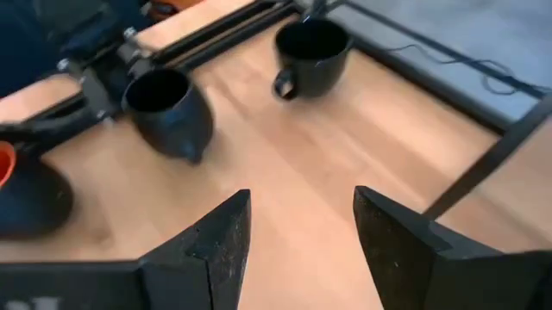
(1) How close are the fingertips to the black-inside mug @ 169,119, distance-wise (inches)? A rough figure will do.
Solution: Approximately 10 in.
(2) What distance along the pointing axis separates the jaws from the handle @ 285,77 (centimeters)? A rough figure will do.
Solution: Approximately 32 cm.
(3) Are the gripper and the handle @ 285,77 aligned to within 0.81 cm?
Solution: Nope.
